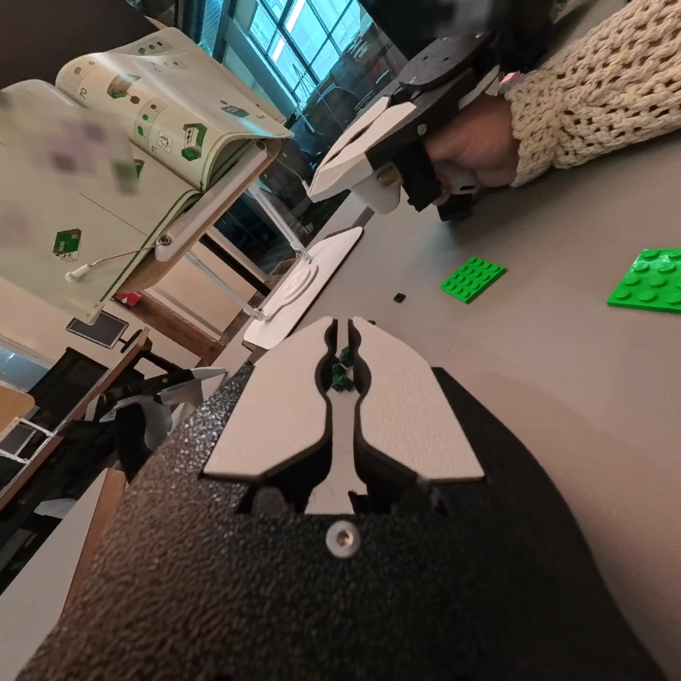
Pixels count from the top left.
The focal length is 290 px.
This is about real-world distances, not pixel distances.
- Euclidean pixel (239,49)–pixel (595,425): 715.9 cm
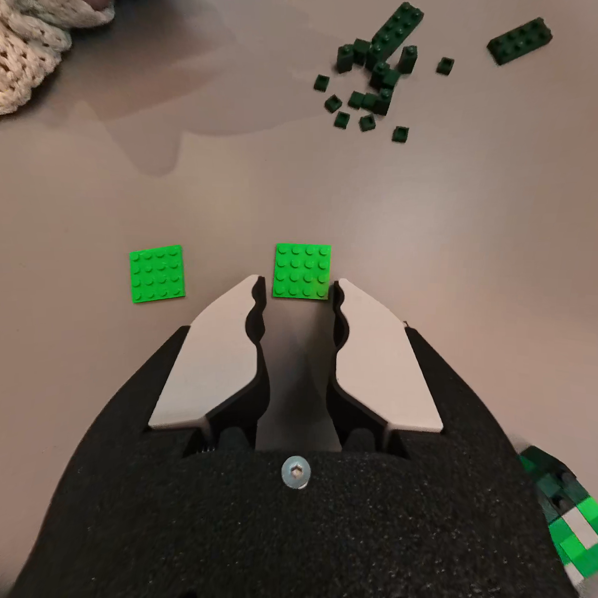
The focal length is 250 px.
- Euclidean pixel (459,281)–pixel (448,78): 12.8 cm
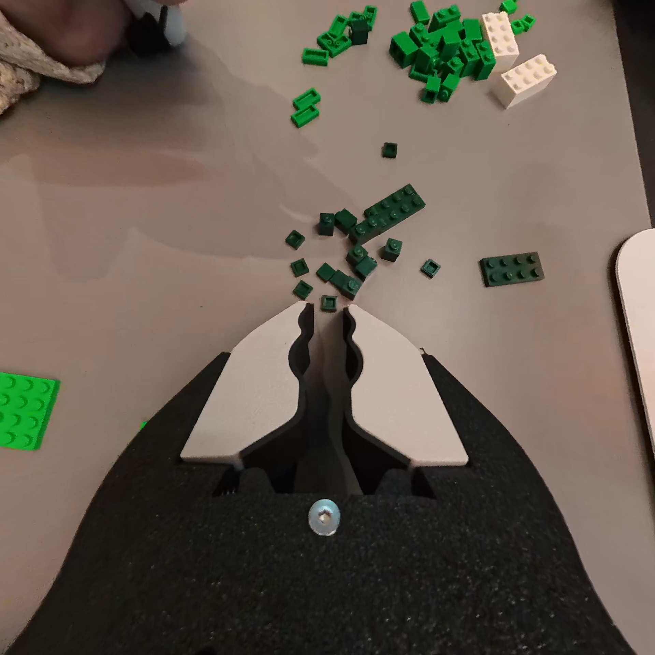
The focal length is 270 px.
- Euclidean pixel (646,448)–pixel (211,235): 25.4 cm
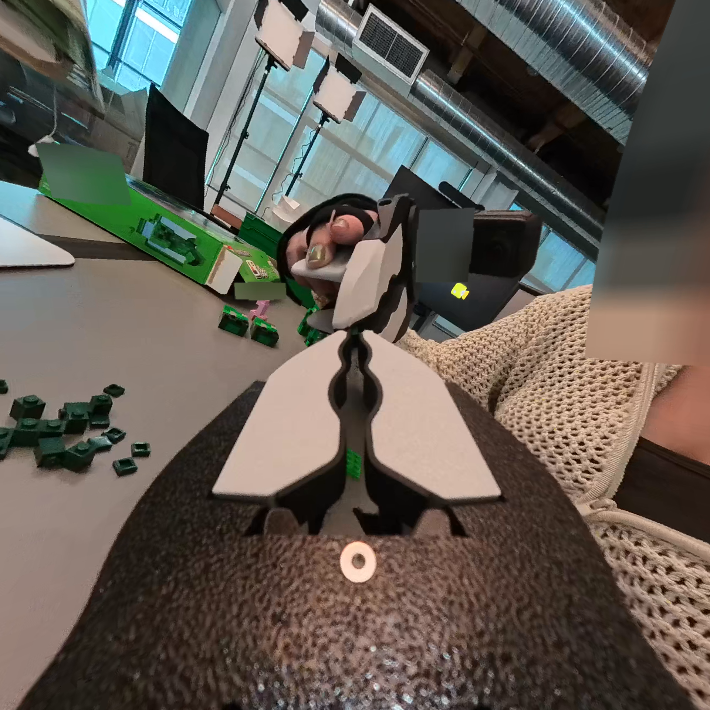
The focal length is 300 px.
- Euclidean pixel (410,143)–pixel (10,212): 466.8 cm
